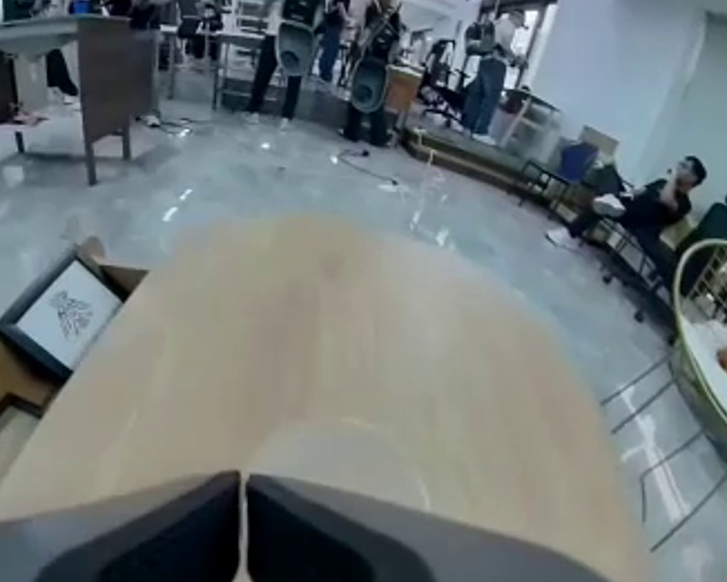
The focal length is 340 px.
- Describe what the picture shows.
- A gripper's dark jaws point over a light wooden tabletop in a bright room with a shiny floor, where several people stand in the background and one person sits on the right.
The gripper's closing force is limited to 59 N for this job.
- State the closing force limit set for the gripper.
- The closing force limit is 59 N.
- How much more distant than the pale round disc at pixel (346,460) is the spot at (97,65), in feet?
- Around 2.5 feet.
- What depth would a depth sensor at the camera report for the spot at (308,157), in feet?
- Around 7.4 feet.
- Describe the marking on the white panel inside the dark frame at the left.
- It has a dark line drawing on a white background.
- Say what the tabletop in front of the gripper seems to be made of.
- It seems to be made of light-coloured wood or a wood-look laminate.
